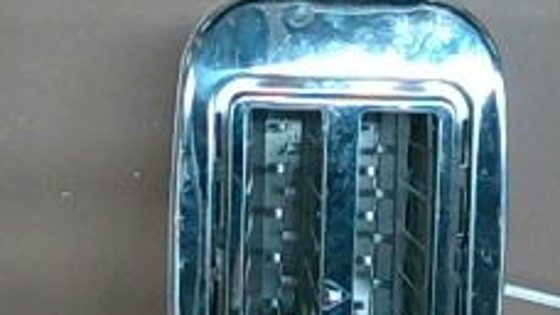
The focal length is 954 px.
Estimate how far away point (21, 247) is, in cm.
61.8
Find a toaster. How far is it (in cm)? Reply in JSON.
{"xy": [342, 237], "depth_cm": 44.1}
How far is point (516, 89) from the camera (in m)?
0.612
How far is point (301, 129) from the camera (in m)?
0.549
